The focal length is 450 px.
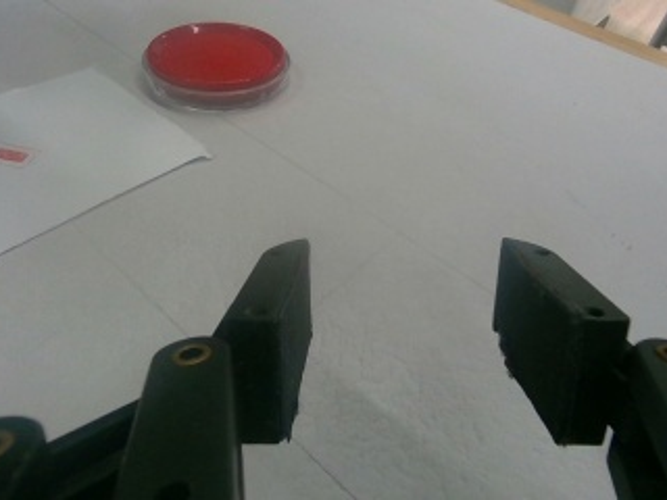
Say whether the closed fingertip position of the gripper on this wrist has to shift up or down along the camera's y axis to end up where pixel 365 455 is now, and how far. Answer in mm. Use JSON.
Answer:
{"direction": "down", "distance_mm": 54}

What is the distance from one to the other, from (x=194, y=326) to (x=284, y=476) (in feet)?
0.192

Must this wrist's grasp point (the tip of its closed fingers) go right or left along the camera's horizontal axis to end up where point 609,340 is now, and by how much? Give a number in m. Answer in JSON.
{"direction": "right", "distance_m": 0.026}

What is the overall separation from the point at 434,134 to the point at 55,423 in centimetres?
20.9

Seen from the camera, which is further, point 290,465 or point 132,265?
point 132,265

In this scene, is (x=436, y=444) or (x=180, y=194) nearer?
(x=436, y=444)

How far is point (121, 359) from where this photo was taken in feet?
0.488

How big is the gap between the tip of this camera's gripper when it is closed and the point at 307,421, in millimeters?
58

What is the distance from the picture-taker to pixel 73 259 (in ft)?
0.571

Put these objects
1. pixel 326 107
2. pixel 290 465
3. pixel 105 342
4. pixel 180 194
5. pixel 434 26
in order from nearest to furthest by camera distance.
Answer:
pixel 290 465
pixel 105 342
pixel 180 194
pixel 326 107
pixel 434 26

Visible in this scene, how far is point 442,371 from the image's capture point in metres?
0.152

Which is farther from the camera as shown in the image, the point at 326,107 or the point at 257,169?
the point at 326,107

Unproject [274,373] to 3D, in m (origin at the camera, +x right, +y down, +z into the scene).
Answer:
(-0.009, 0.020, 0.074)

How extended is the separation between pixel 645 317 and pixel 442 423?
100 mm

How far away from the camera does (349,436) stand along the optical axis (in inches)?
5.36

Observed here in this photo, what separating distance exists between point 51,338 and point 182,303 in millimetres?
41

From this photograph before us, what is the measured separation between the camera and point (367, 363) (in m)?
0.152

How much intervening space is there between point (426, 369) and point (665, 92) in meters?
0.294

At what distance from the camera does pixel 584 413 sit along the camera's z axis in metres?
0.071

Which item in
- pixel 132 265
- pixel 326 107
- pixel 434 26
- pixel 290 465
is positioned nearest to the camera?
pixel 290 465

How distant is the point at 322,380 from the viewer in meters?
0.148

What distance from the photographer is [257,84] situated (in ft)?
0.791

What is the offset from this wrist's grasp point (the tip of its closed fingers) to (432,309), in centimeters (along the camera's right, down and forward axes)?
(2.1, 1.6, 5.7)

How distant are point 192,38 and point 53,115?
0.089m

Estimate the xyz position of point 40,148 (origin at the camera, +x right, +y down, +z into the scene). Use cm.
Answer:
(-13.3, -4.6, 21.4)

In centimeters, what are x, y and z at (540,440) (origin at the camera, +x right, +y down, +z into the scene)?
(6.5, 6.0, 13.8)

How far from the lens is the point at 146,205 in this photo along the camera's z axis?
0.640 feet
